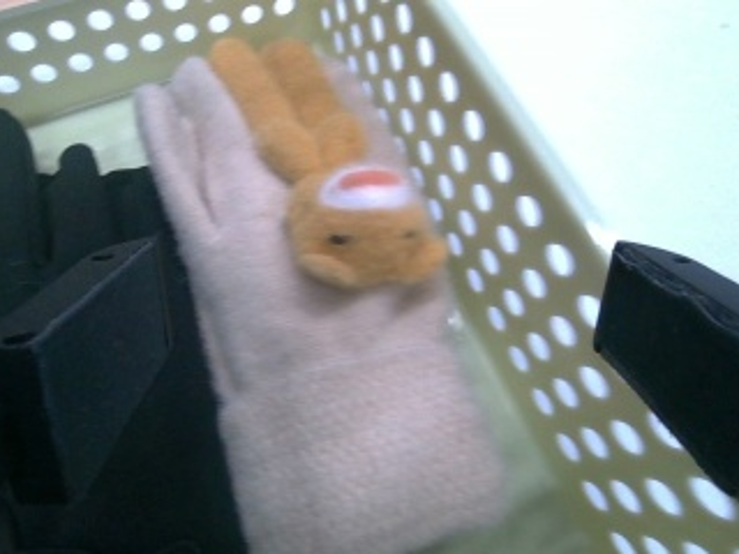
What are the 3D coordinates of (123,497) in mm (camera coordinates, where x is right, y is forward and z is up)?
(-70, 140, -63)

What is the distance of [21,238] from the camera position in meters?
0.170

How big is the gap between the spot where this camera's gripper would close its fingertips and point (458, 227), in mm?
70

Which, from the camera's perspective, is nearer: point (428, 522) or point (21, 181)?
point (428, 522)

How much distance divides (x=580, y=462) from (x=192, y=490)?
0.116 metres

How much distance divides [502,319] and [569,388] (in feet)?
0.103

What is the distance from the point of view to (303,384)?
139 millimetres

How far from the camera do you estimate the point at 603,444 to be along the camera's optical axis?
14.1cm

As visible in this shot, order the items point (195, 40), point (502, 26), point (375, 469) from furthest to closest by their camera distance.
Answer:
point (502, 26) → point (195, 40) → point (375, 469)

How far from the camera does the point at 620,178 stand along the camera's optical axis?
223 millimetres

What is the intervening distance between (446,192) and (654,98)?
142 mm

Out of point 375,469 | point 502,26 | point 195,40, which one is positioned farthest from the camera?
point 502,26

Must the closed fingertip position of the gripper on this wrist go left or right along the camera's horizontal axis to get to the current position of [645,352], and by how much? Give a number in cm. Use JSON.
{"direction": "right", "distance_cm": 4.1}

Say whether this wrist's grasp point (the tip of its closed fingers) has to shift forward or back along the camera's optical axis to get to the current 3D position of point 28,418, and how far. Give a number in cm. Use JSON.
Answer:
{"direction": "back", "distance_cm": 4.9}

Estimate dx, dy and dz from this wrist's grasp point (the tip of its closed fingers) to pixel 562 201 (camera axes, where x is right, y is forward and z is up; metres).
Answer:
(0.042, 0.014, 0.021)

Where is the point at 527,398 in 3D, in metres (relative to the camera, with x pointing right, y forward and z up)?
(0.052, 0.169, -0.040)

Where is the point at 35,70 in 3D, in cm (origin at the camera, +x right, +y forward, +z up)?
(-13.6, 19.8, 8.4)

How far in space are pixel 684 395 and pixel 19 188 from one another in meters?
0.210

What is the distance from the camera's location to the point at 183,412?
15.0cm

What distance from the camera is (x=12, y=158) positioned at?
7.28 inches

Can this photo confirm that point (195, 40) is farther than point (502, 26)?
No

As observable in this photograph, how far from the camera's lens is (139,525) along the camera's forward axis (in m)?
0.139

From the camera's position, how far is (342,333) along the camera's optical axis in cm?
14.6

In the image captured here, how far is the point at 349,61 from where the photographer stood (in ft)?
0.684

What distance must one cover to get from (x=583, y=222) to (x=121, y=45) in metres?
0.194

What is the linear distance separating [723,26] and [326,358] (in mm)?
278

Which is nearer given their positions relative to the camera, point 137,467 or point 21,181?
point 137,467
